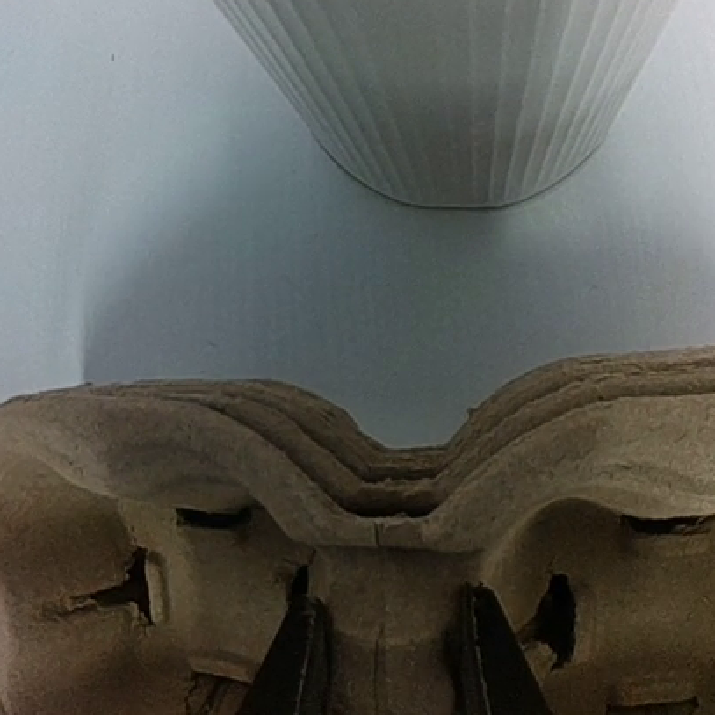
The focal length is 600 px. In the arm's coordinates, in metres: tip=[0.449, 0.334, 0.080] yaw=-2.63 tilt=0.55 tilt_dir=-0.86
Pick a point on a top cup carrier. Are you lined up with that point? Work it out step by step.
Top cup carrier: pixel (115, 473)
Spot straight below the gripper: (394, 623)
Error right in the image: about -0.050 m
Error up in the image: about 0.025 m
Image right, in the arm's axes = (cos(yaw), sin(yaw)) = (cos(-2.63), sin(-2.63)) = (-0.872, -0.490)
Image up, in the arm's axes = (-sin(yaw), cos(yaw)) = (0.490, -0.872)
Move = error right * image right + error up * image up = -0.050 * (-0.872, -0.490) + 0.025 * (0.490, -0.872) = (0.056, 0.003) m
New position = tip + move = (0.449, 0.334) + (0.056, 0.003) = (0.505, 0.337) m
Distance to move = sqrt(0.056^2 + 0.003^2) = 0.056 m
Lined up (within 0.02 m)? 0.056 >= 0.02, so no
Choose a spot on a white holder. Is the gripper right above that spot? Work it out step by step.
White holder: pixel (455, 34)
Spot straight below the gripper: (394, 623)
Error right in the image: about 0.013 m
Error up in the image: about 0.089 m
Image right, in the arm's axes = (cos(yaw), sin(yaw)) = (cos(-2.63), sin(-2.63)) = (-0.872, -0.490)
Image up, in the arm's axes = (-sin(yaw), cos(yaw)) = (0.490, -0.872)
Move = error right * image right + error up * image up = 0.013 * (-0.872, -0.490) + 0.089 * (0.490, -0.872) = (0.032, -0.084) m
New position = tip + move = (0.449, 0.334) + (0.032, -0.084) = (0.481, 0.250) m
Distance to move = sqrt(0.032^2 + (-0.084)^2) = 0.090 m
Lined up (within 0.02 m)? 0.090 >= 0.02, so no
